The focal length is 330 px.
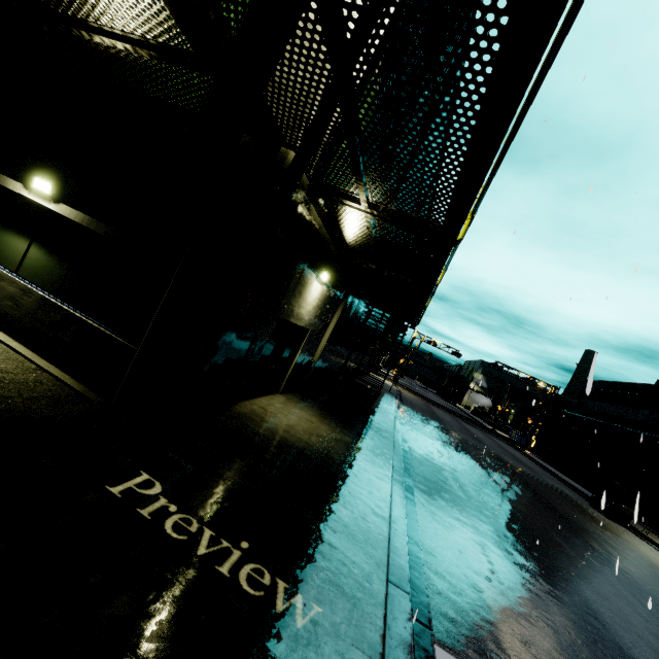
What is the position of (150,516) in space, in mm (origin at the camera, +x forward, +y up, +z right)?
(3523, -1998, -1910)

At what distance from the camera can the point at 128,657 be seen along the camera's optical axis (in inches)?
88.7

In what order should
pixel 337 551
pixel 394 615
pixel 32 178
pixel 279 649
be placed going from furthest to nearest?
1. pixel 32 178
2. pixel 337 551
3. pixel 394 615
4. pixel 279 649

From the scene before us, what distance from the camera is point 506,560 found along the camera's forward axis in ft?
24.1

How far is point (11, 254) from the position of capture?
6.56 m

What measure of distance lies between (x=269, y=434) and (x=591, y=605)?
7.94m

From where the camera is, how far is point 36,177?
6367 mm

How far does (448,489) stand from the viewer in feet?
34.6

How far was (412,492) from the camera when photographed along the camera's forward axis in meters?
8.53

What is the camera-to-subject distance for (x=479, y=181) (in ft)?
11.1

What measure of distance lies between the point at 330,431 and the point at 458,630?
18.2 feet

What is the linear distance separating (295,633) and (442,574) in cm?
372

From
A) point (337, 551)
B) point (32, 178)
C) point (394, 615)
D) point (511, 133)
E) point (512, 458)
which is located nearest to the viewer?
point (511, 133)

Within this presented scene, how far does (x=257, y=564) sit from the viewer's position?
11.7 ft

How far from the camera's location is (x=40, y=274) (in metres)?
6.36

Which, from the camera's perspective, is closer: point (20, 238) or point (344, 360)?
point (20, 238)

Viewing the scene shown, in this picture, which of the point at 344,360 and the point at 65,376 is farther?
the point at 344,360

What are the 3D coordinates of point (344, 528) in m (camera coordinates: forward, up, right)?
(5.04, -3.05, 0.23)

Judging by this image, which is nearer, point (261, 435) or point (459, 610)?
point (459, 610)

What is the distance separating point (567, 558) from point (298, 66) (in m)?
13.2

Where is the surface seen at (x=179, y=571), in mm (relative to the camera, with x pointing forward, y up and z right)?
(3053, -2247, -1388)

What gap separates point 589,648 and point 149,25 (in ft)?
37.0

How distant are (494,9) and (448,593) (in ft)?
22.9
